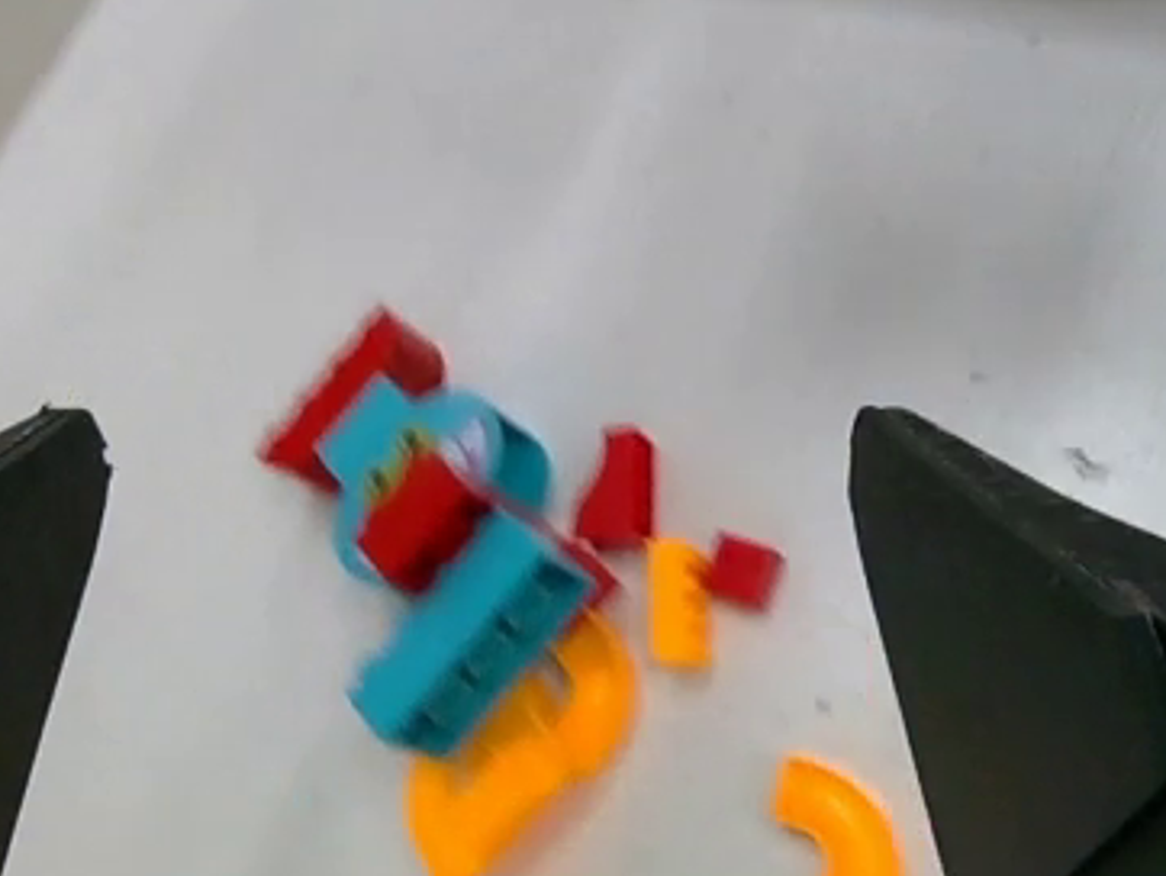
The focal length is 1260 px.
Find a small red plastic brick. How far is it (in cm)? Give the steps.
Position in the image: (616, 507)
Edges: (603, 548), (647, 437)
Apparent size = √((647 − 603)² + (548 − 437)²) = 119 px
Physical size ≈ 3.3 cm
Distance = focal length × physical size / apparent size = 1260 × 3.3 / 119 = 34.9 cm
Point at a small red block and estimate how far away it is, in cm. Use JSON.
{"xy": [745, 568], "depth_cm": 32.8}
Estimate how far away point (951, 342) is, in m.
0.336
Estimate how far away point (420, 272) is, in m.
0.443
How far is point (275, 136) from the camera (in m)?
0.515
